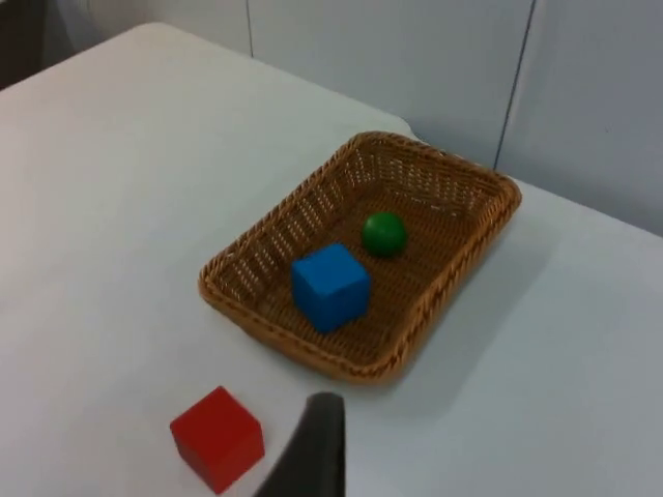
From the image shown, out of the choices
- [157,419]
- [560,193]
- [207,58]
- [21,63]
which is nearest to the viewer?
[157,419]

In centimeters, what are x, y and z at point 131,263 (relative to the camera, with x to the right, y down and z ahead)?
(-20.2, -0.3, 64.3)

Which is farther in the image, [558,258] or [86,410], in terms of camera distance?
[558,258]

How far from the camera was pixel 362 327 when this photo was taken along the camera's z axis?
0.567 m

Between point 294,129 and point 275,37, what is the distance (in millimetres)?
164

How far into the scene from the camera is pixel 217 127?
814 mm

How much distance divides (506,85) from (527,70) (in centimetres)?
3.1

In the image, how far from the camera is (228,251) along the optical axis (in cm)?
56.6

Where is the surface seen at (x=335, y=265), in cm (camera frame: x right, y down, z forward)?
(0.4, -0.1, 54.5)

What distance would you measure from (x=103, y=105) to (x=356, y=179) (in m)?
0.388

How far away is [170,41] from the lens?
3.209ft

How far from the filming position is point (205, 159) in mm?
767

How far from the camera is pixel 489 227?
0.592 m

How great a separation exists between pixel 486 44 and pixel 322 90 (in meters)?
0.256

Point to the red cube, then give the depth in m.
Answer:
(218, 438), 0.454 m

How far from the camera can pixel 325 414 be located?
0.103 meters

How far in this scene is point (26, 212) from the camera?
69.7 cm
